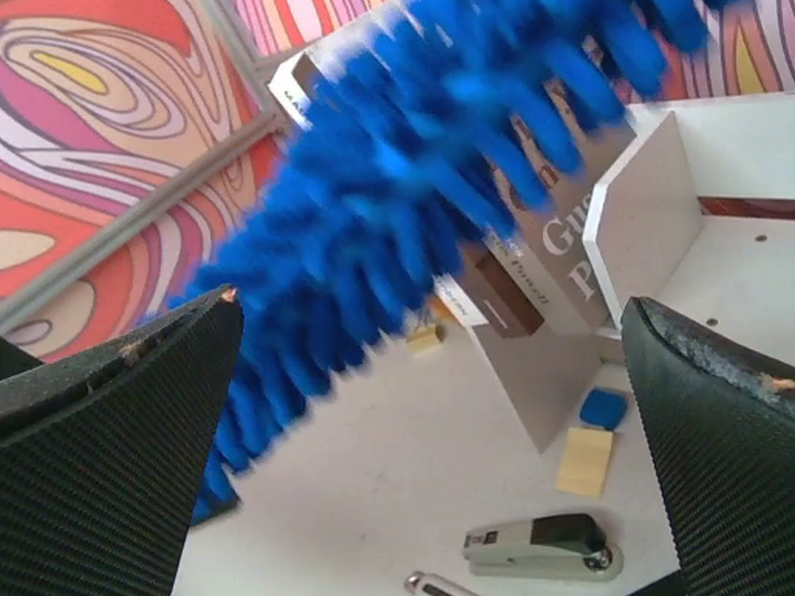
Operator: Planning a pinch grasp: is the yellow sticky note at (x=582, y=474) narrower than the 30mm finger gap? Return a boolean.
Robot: false
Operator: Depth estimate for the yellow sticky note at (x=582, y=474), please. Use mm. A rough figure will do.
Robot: 656mm
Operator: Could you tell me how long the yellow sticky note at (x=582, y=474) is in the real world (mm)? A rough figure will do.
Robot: 73mm
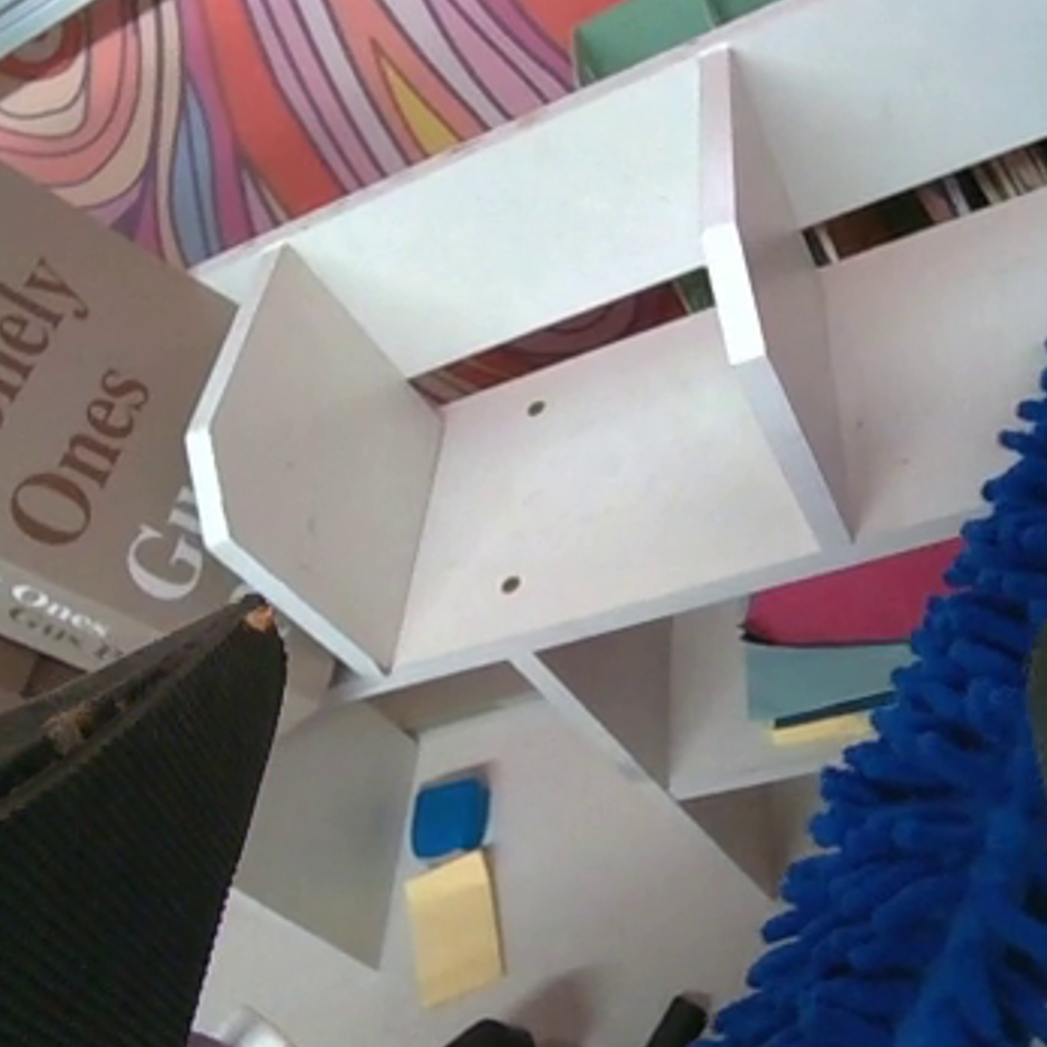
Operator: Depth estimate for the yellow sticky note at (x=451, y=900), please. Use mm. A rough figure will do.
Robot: 678mm
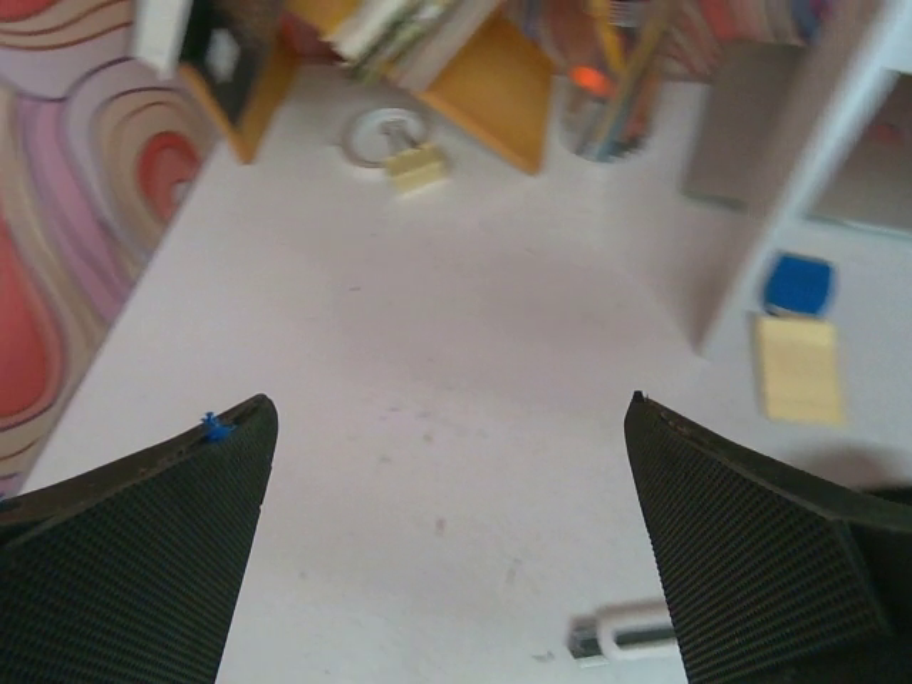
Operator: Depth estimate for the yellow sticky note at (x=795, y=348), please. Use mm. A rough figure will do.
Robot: 398mm
